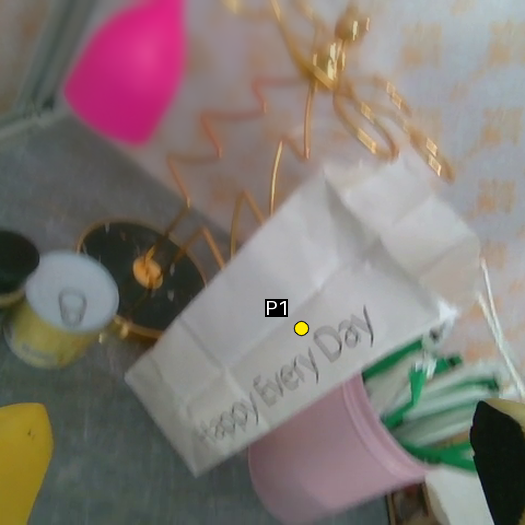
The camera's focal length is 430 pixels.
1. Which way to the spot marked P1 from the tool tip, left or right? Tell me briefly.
Right, I think.
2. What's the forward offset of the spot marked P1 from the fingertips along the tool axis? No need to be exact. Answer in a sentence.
The spot marked P1 is 7 inches ahead.
